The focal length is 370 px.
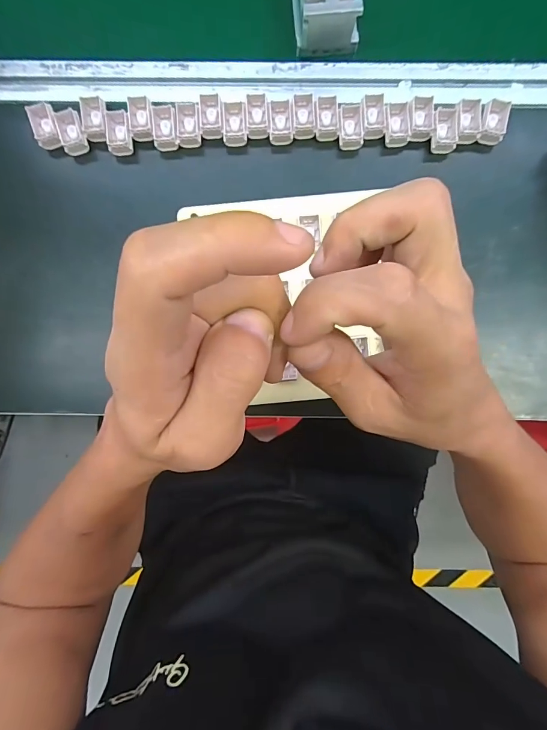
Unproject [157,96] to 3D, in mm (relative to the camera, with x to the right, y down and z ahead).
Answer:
(-110, -254, 352)

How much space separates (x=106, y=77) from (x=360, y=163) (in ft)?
0.846

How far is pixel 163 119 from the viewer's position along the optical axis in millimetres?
351

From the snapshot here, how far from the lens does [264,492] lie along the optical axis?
16.01 inches

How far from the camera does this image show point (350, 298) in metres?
0.116

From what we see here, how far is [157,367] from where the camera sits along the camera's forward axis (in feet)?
0.362

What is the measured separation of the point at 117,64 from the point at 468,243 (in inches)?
14.93

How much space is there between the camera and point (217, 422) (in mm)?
127

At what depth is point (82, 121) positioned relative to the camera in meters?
0.344

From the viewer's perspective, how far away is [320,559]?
1.086 ft

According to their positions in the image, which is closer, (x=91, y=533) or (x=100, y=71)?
(x=91, y=533)

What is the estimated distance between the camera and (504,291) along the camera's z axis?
354 mm

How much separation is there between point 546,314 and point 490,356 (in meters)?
0.064

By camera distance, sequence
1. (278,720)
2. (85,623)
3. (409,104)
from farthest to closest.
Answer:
(409,104) > (85,623) > (278,720)

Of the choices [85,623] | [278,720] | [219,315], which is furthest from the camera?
[85,623]

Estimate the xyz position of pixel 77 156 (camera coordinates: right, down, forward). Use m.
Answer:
(-0.188, -0.200, 0.356)

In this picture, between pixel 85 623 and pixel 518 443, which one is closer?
pixel 518 443

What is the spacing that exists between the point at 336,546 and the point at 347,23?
0.482 m

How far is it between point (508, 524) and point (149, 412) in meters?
0.271

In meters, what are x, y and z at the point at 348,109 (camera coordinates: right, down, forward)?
(0.072, -0.243, 0.352)

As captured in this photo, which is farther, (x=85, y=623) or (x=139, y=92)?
(x=139, y=92)

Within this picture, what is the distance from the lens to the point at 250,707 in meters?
0.198

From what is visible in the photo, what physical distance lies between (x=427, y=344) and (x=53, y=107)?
0.413 metres
